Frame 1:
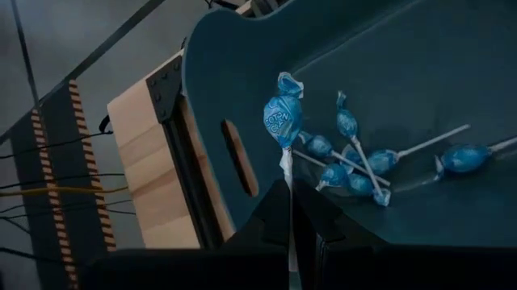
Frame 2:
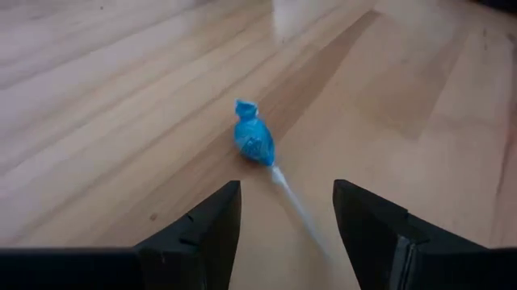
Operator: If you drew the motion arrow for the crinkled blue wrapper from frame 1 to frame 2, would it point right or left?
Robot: Left
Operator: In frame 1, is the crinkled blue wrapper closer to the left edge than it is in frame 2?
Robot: No
